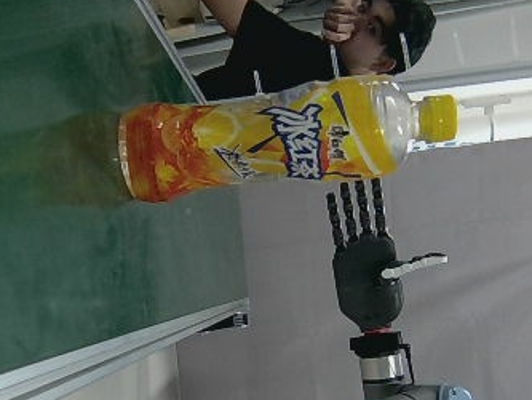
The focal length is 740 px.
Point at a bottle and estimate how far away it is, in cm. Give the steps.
Location: (350, 127)
Opposite edges: (283, 92), (293, 176)
Apparent size = sqrt((293 - 283)^2 + (176 - 92)^2) = 85 px
Actual size ≈ 5.3 cm
Depth = focal length * actual size / apparent size = 740 * 5.3 / 85 = 46.1 cm
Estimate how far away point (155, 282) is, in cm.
54.2
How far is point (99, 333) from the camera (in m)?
0.39
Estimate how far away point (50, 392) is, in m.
0.31
